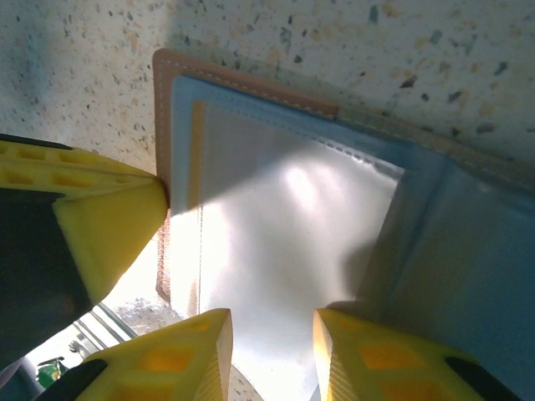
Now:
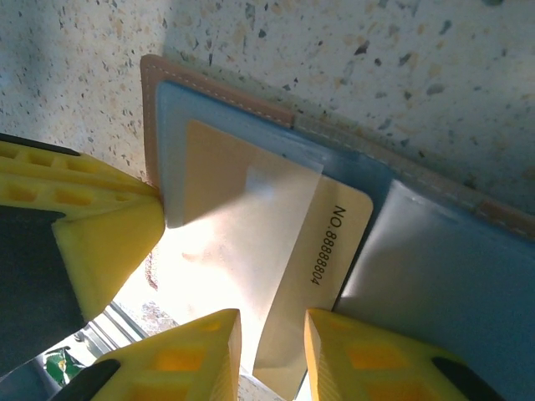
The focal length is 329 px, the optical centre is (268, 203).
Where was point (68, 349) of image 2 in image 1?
[62, 360]
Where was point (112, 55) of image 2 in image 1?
[124, 68]
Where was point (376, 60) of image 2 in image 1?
[423, 95]
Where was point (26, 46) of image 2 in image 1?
[24, 52]
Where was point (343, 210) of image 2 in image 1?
moved
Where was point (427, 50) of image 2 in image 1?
[479, 89]
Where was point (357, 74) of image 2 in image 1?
[401, 107]
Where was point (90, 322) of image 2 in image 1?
[86, 333]
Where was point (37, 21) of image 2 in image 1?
[38, 27]
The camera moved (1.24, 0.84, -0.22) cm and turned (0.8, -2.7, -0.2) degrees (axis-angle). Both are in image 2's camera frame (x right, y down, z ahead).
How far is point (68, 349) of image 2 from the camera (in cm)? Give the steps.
In image 1: (62, 360)
Lens distortion: small
Corrected for the turn = (62, 360) rotated by (-0.8, 2.7, 0.2) degrees = (81, 361)
Disparity in x = 81 − 68 = 13 px
Pixels from centre = 81 − 268 = -187 px
Depth = (focal length × move right − pixels from centre × move ahead) ÷ disparity = (329 × 1.24 − (-187) × (-0.22)) ÷ 13 = (407.96 − 41.14) ÷ 13 = 366.82 ÷ 13 = 28.2 cm
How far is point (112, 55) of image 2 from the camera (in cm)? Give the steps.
In image 1: (124, 68)
Lens distortion: small
Corrected for the turn = (124, 68) rotated by (-0.8, 2.7, 0.2) degrees = (143, 75)
Disparity in x = 143 − 112 = 31 px
Pixels from centre = 143 − 268 = -125 px
Depth = (focal length × move right − pixels from centre × move ahead) ÷ disparity = (329 × 1.24 − (-125) × (-0.22)) ÷ 31 = (407.96 − 27.5) ÷ 31 = 380.46 ÷ 31 = 12.3 cm
